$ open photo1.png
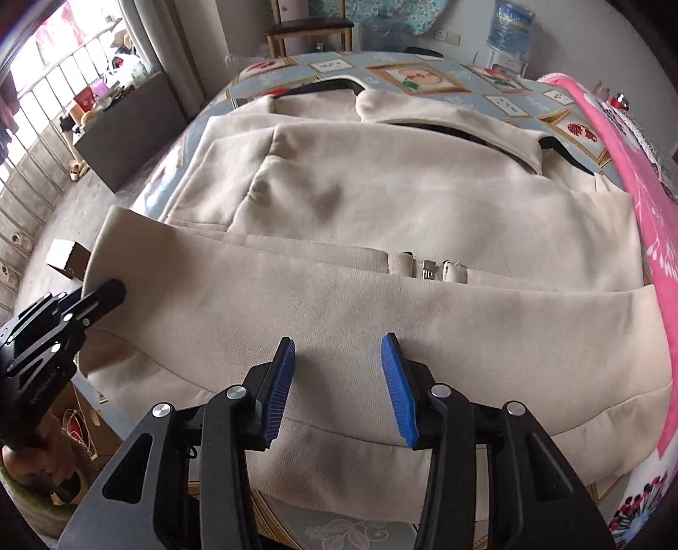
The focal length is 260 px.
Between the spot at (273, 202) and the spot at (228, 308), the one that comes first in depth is the spot at (228, 308).
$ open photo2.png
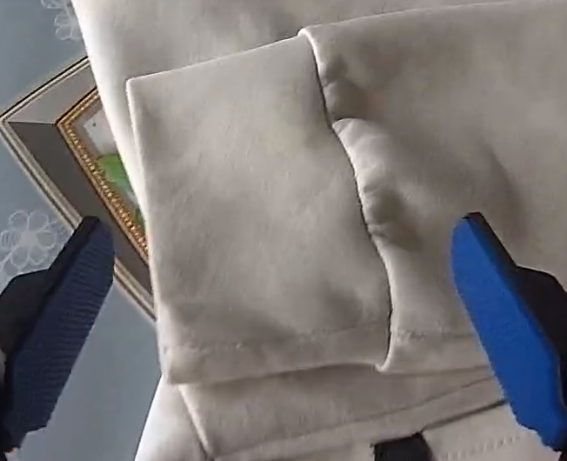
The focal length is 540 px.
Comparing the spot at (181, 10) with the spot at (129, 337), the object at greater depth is the spot at (181, 10).
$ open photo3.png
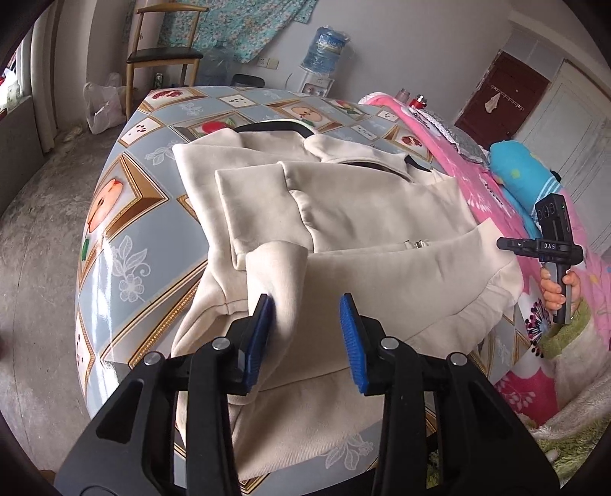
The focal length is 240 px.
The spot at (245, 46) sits one hundred twenty-five centimetres from the camera.
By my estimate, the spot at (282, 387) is thirteen centimetres from the camera.
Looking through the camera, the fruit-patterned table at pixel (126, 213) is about seventeen centimetres away.
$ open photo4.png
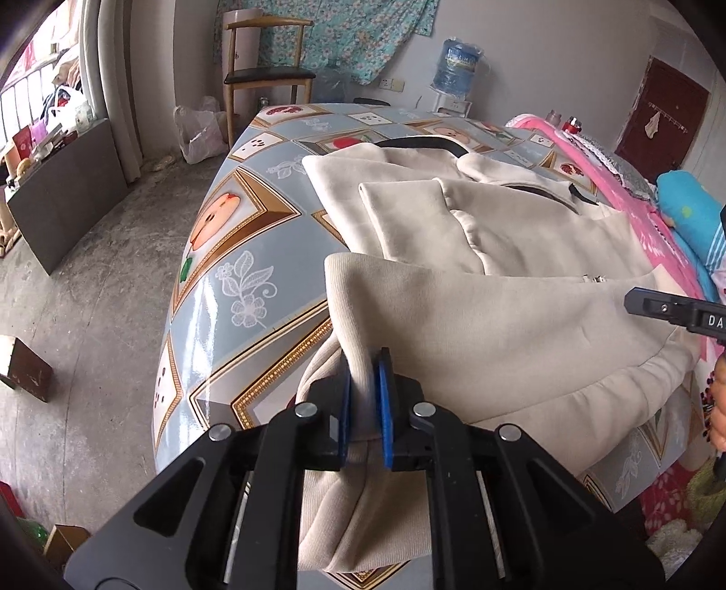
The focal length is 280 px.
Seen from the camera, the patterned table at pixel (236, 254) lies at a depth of eighteen centimetres.
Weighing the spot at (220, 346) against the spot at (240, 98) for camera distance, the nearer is the spot at (220, 346).
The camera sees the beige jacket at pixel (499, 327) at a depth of fifteen centimetres.
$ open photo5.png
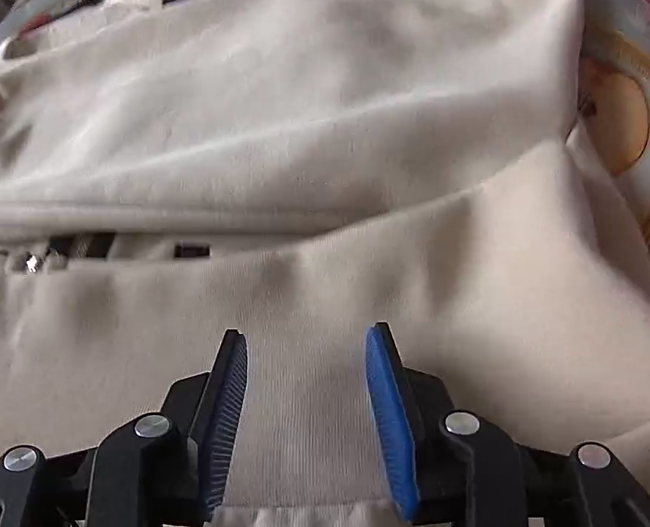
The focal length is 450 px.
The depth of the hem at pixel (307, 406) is thirteen centimetres.
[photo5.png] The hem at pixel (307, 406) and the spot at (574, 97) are fourteen centimetres apart.
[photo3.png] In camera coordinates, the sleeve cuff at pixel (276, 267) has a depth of twelve centimetres.
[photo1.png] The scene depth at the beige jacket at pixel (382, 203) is eighteen centimetres.
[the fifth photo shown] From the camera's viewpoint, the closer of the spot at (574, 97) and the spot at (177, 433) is the spot at (177, 433).
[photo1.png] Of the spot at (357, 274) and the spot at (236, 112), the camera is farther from the spot at (236, 112).
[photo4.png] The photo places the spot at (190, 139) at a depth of one hundred four centimetres.
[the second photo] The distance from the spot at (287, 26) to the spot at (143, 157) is nine centimetres.
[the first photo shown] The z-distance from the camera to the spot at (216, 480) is four centimetres.
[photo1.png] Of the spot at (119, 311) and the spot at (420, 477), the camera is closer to the spot at (420, 477).
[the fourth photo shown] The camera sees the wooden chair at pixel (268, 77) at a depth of eighty-nine centimetres.
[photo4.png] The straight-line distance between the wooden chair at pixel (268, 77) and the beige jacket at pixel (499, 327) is one hundred twenty-eight centimetres.
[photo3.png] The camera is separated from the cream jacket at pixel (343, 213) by twenty-five centimetres.
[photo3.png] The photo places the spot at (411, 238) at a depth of twenty-seven centimetres.
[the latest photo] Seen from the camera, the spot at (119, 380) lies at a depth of fourteen centimetres.
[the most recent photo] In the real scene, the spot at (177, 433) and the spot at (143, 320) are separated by nine centimetres, point to point.
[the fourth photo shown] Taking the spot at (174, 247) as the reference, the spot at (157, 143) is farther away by twenty-nine centimetres.
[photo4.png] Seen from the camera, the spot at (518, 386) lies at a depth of thirteen centimetres.
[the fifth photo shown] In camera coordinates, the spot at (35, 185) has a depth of eighteen centimetres.
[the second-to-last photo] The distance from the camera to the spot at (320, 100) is one hundred forty-two centimetres.
